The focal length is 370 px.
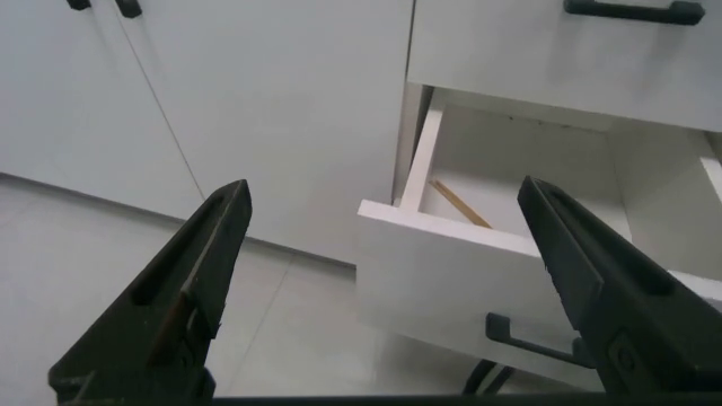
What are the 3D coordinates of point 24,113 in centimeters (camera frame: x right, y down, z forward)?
(-62.1, -18.0, 66.8)

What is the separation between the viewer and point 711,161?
16.02 inches

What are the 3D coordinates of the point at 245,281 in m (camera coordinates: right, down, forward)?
(-0.269, 0.168, 0.864)

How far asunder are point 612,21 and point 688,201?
0.806 ft

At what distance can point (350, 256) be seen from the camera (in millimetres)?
742

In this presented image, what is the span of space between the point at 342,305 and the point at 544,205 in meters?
0.759

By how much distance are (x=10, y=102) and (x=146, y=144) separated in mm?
263

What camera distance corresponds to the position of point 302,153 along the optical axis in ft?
1.831

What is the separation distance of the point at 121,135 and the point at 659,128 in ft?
2.784

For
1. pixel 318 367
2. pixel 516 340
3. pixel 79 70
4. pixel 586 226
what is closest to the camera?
pixel 586 226

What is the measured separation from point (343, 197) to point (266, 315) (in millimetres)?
375

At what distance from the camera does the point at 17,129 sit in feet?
2.350

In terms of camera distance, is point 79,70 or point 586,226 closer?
point 586,226

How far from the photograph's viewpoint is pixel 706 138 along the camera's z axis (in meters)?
0.438

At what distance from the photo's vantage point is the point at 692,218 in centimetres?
41.5

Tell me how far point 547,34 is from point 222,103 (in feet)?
1.361

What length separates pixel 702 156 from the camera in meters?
0.411

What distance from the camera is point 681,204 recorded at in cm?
43.2

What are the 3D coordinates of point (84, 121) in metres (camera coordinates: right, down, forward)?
(-0.488, -0.158, 0.640)

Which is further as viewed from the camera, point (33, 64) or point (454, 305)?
point (33, 64)

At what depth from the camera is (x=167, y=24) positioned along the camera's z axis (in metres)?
0.445

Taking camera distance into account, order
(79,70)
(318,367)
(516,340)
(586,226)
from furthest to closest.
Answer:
(318,367) > (79,70) > (516,340) > (586,226)

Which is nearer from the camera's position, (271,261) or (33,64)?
(33,64)
